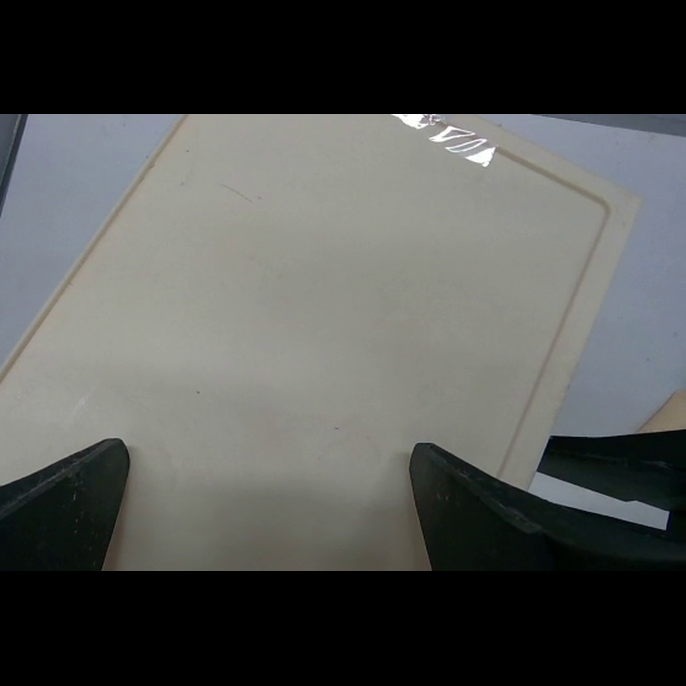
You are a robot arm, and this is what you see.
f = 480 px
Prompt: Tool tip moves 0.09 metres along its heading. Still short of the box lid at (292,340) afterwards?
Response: no

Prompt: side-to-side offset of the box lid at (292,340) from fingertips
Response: right by 0.007 metres

